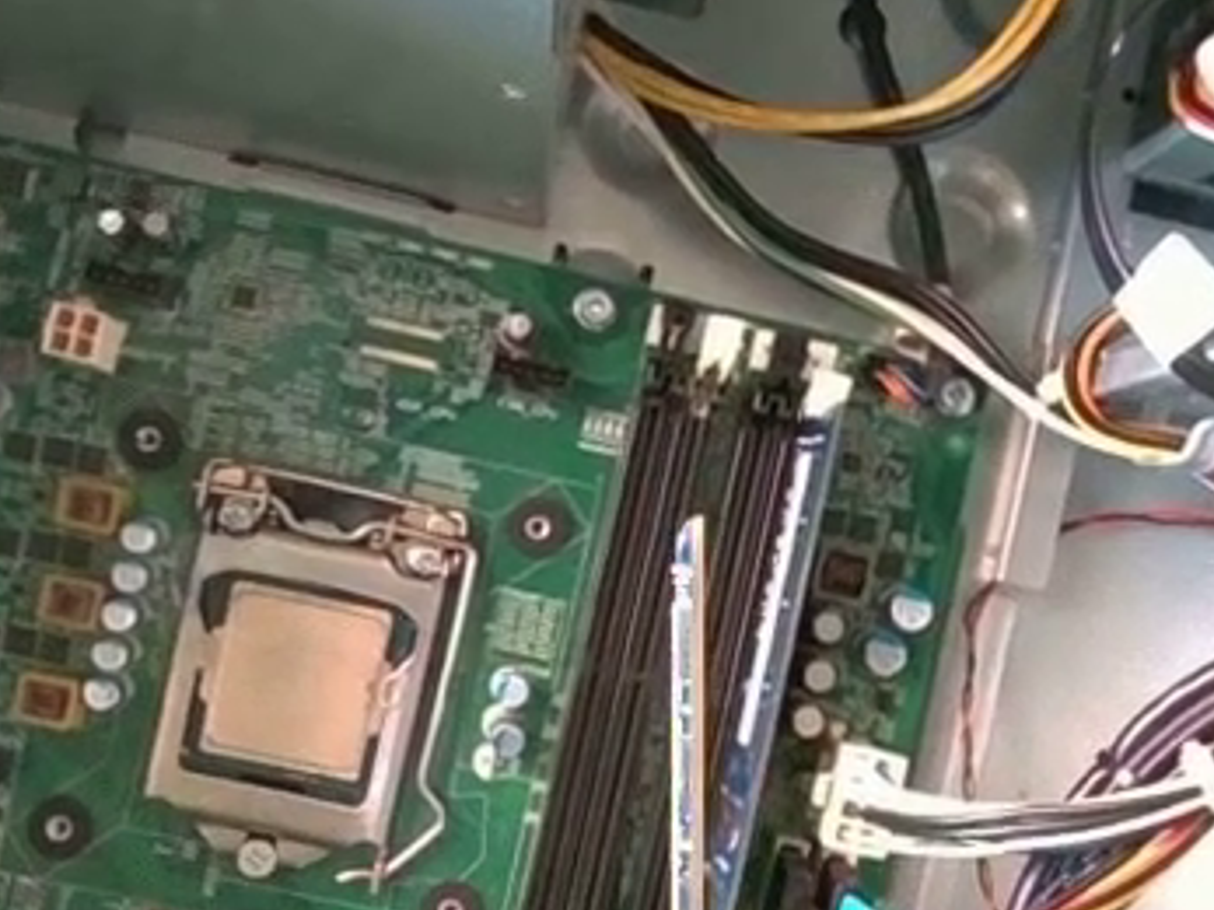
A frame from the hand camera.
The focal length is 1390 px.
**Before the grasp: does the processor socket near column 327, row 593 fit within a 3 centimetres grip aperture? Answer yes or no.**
no

